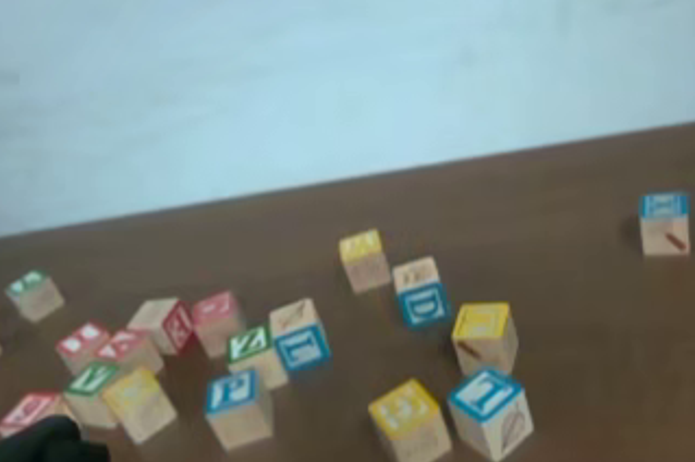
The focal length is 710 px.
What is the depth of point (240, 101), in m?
0.687
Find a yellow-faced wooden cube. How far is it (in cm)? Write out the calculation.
Pixel: (406, 415)
Opposite edges: (389, 392), (432, 460)
Size in pixels = sqrt((432 - 389)^2 + (460 - 392)^2) = 80 px
True size ≈ 4.3 cm
Distance = focal length * true size / size in pixels = 710 * 4.3 / 80 = 38.2 cm
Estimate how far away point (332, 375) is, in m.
0.464
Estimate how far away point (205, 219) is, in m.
0.719
